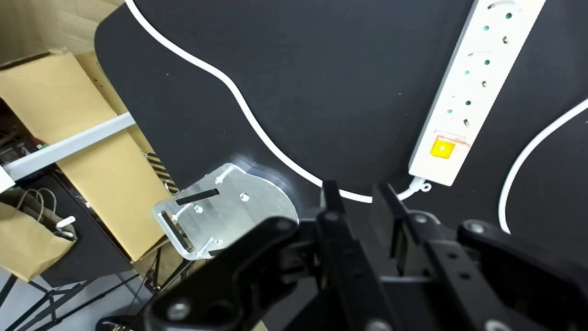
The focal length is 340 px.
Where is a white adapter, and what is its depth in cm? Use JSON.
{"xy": [501, 19], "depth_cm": 30.5}
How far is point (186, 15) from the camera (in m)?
0.430
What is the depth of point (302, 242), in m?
0.120
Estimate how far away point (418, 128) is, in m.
0.399
